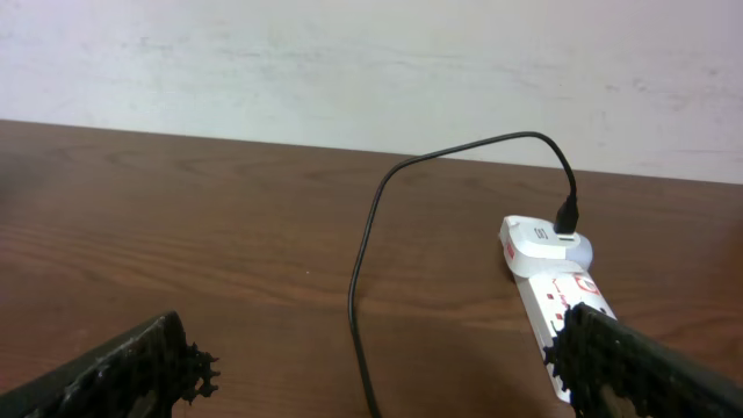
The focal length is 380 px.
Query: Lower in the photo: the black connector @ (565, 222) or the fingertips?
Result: the fingertips
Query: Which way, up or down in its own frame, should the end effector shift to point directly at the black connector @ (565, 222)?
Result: down
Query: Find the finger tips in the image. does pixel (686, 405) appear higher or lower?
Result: lower
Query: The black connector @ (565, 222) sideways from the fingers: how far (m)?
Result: right by 0.174 m
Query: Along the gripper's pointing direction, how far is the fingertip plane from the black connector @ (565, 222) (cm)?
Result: 22.6 cm
